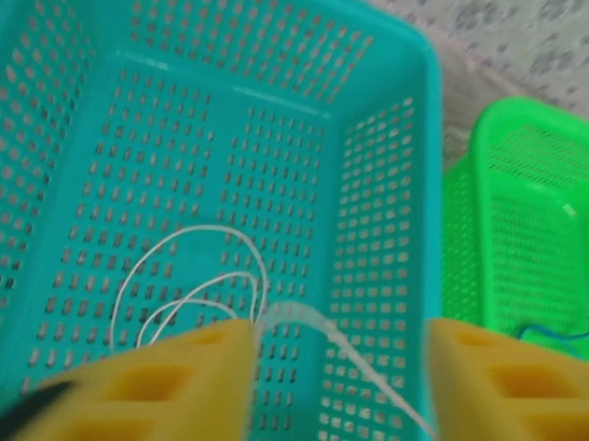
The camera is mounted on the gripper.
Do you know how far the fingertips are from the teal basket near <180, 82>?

about 11.4 inches

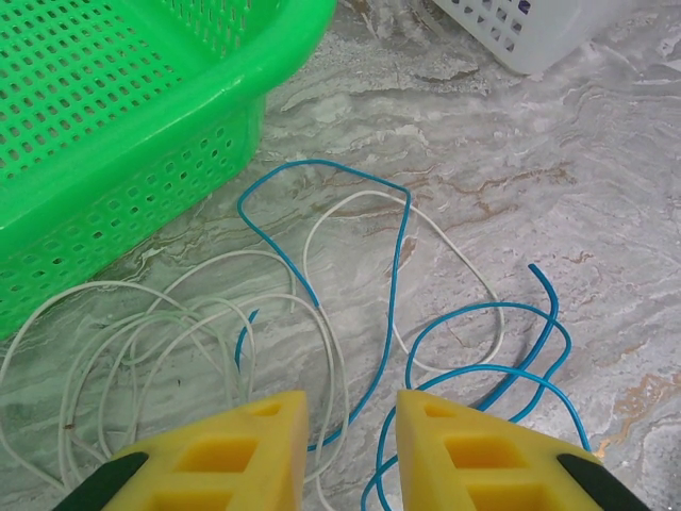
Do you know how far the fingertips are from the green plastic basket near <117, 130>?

about 3.4 inches

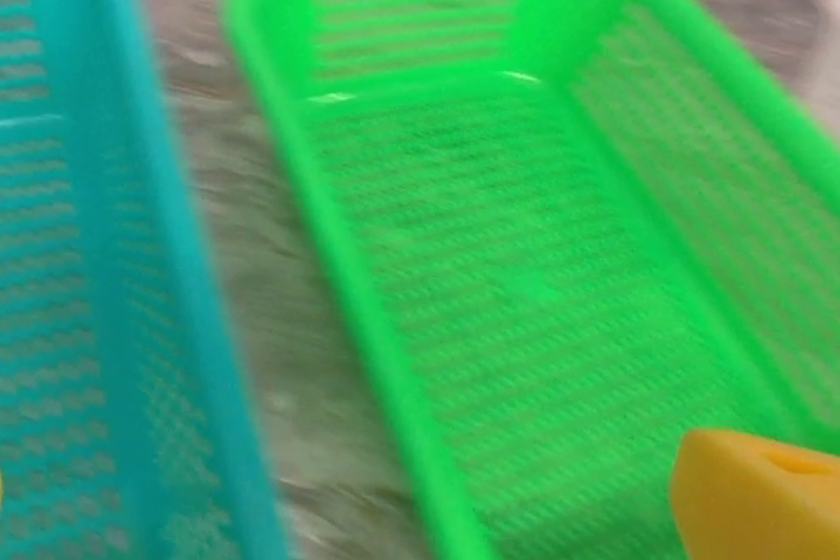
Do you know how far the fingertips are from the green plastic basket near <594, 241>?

about 13.3 inches

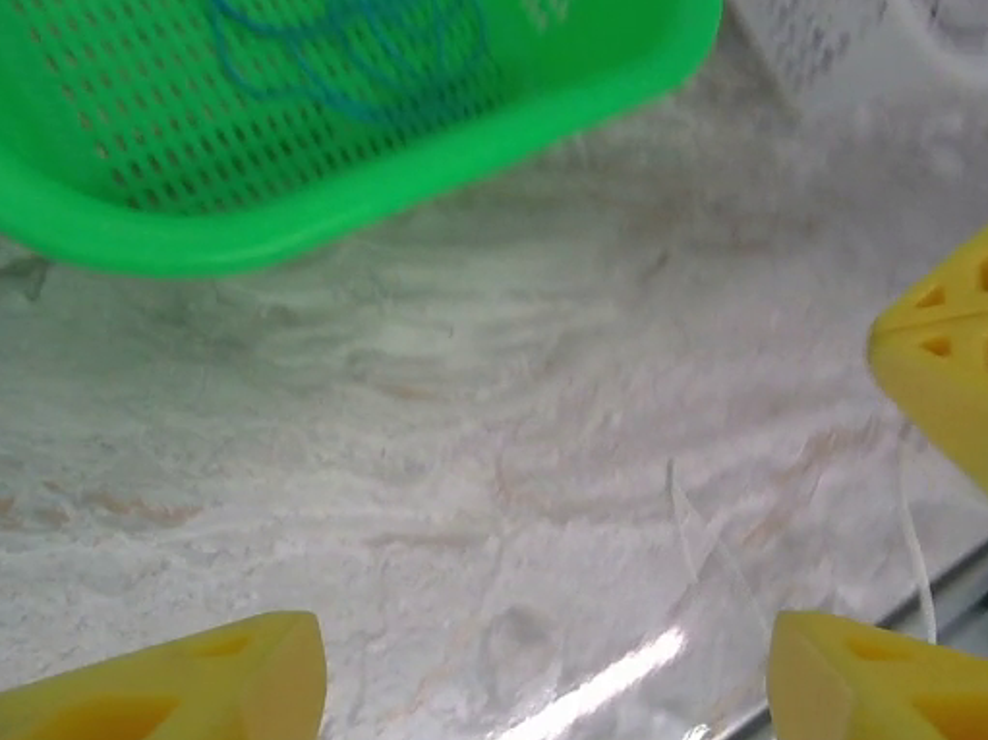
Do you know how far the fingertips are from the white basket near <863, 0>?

about 13.2 inches

